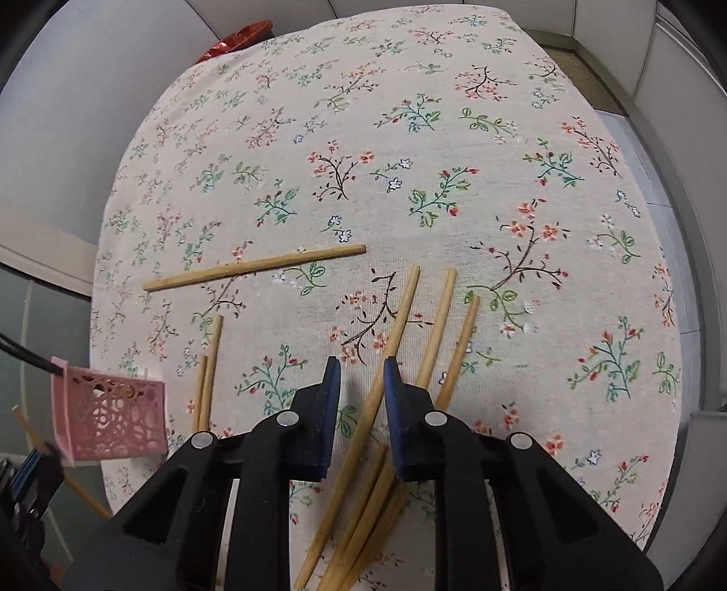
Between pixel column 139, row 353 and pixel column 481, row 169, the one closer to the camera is pixel column 481, row 169.
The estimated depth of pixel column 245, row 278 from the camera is 18.4 cm.
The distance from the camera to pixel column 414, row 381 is 13.4 cm.
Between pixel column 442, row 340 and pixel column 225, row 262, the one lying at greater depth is pixel column 225, row 262.
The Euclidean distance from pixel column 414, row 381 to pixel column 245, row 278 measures 13.1 cm.
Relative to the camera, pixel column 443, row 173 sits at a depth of 15.8 cm.
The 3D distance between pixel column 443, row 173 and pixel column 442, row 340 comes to 10.1 cm.
